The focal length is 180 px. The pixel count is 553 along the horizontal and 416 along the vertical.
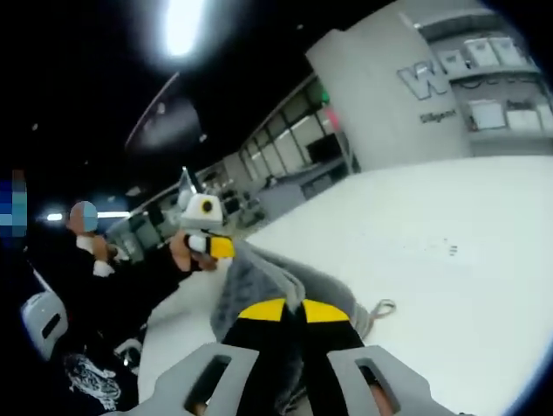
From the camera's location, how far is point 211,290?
0.45m

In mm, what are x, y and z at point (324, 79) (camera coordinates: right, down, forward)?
(687, -1959, 2219)

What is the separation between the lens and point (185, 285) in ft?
1.86

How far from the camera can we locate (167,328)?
337 millimetres

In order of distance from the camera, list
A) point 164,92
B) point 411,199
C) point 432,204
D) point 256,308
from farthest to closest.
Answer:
point 164,92, point 411,199, point 432,204, point 256,308

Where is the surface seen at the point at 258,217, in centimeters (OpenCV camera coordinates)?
(-36.5, 18.6, 376.1)

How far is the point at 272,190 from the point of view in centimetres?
264.4

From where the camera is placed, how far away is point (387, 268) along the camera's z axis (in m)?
0.24

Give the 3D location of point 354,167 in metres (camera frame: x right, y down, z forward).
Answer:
(1.174, -0.628, 2.575)

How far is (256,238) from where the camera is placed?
719 mm

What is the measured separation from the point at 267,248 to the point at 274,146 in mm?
4848

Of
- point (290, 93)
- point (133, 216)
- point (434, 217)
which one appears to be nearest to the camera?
point (434, 217)

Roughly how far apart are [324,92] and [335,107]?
1008 mm

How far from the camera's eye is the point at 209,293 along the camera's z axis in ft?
1.45

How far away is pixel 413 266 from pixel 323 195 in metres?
0.68

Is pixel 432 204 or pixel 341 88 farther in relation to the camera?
pixel 341 88

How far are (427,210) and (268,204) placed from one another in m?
2.63

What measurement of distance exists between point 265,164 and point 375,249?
18.443 feet

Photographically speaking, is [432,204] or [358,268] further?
[432,204]

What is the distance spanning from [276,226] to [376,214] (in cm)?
40.7

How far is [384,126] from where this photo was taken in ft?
6.55

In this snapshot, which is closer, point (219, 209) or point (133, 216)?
point (219, 209)

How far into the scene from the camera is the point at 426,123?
59.82 inches
